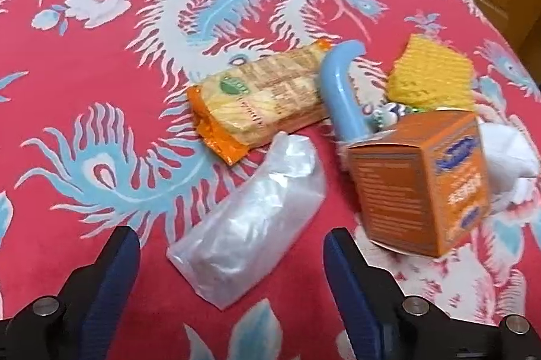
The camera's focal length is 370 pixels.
Is the plastic bag at pixel (231, 250) to the right of the orange box at pixel (419, 176) or to the left of it, in the image?
Answer:
left
Across the image, toward the cracker packet, which way does the yellow sponge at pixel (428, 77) need to go? Left or right?
Answer:
left
Tell me whether the plastic bag at pixel (231, 250) needs to go down or up in the image to reach the blue curved tube.
Answer:
up
Pretend the robot grabs the cracker packet and brings it to the blue curved tube. Does the gripper carry it left or right in the frame?
Answer:
right
